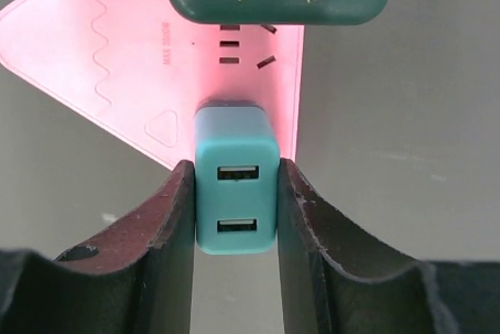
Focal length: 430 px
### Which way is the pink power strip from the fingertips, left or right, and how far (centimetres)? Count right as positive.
-5.8

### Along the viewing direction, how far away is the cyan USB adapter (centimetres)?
12.7

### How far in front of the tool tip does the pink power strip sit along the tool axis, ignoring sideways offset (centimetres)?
5.2

